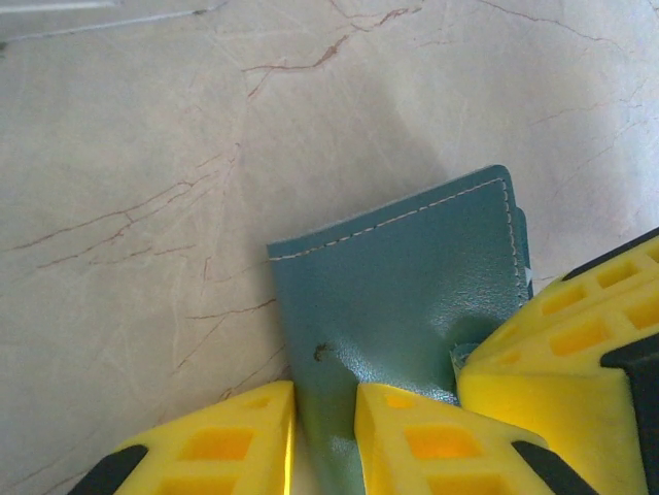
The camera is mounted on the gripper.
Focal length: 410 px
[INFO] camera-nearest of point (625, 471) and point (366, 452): point (625, 471)
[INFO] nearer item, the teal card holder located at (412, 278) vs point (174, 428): point (174, 428)
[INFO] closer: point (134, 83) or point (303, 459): point (134, 83)
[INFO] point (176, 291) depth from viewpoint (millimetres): 80
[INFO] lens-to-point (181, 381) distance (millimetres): 82
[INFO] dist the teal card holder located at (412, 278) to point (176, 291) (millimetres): 51
